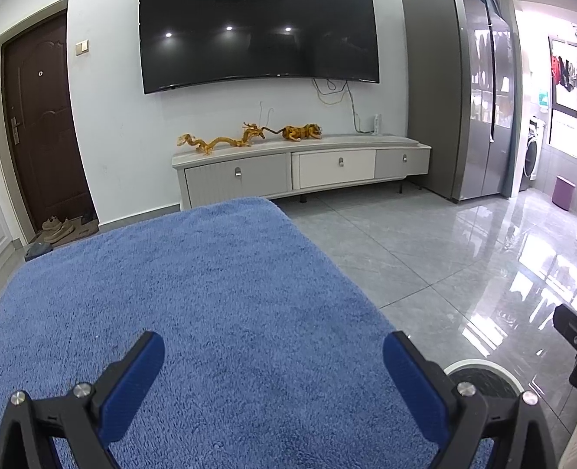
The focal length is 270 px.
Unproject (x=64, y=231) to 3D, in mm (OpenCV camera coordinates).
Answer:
(-1721, -68, 1524)

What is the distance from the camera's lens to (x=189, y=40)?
110.6cm

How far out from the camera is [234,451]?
138 mm

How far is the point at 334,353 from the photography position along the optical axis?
0.22 meters

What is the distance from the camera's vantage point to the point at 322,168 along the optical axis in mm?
1559

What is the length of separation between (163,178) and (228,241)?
1325 mm

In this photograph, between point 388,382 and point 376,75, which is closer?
point 388,382

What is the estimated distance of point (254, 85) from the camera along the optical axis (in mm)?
1435

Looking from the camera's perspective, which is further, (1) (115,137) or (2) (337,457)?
(1) (115,137)

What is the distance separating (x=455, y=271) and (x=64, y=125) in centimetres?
277.8

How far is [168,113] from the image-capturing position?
4.322ft

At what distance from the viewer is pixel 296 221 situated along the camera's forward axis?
1.49m

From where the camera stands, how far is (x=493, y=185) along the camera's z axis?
184.8cm

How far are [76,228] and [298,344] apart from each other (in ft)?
7.01

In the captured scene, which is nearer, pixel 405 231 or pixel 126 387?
pixel 126 387

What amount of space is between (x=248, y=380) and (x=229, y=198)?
129.0cm

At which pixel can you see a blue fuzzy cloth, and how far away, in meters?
(190,310), 0.267 meters

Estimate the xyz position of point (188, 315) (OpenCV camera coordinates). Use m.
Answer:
(-0.107, 0.085, 0.261)
